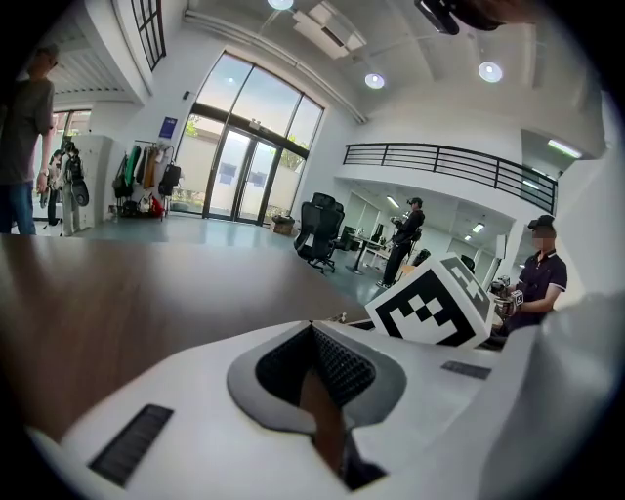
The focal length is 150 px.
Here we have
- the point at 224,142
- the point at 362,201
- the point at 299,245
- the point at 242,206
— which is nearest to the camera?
the point at 299,245

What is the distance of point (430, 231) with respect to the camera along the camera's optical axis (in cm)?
615.6

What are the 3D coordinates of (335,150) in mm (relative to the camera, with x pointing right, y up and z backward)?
(869, 3494, -4613)

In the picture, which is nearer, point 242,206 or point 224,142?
point 224,142

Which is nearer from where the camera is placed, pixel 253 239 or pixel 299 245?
pixel 299 245

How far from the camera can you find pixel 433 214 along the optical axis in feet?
14.946

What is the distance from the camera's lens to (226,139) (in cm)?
287.9

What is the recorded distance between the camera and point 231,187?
3542mm

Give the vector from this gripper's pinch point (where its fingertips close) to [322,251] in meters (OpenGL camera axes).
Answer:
(0.154, 0.030, -1.883)

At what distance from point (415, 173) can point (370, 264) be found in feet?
9.566

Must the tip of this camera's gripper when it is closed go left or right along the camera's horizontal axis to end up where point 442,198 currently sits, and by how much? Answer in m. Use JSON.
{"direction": "right", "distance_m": 3.373}

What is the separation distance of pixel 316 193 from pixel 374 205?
6.684 m

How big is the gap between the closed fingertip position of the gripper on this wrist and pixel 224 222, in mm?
4278

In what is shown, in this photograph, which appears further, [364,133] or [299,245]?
[364,133]

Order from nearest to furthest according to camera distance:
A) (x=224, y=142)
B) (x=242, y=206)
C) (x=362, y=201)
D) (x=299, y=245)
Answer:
(x=299, y=245), (x=224, y=142), (x=242, y=206), (x=362, y=201)

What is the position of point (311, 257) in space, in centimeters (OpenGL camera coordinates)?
(0.3, -10.1, -195.7)

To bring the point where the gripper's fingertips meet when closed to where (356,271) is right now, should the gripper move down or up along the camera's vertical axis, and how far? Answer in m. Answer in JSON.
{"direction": "down", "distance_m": 0.459}

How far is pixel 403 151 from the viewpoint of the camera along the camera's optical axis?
3.349 m

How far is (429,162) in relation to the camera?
2884 mm

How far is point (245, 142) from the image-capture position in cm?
321.1

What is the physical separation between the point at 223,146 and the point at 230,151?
23.6cm

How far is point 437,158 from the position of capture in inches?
106.68

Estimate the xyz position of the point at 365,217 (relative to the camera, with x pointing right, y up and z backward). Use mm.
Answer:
(2831, 1680, -7269)

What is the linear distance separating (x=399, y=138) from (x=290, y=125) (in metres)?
3.280

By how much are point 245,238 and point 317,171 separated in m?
3.307

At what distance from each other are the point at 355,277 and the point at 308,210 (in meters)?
1.817

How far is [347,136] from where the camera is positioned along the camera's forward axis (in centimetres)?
457.4
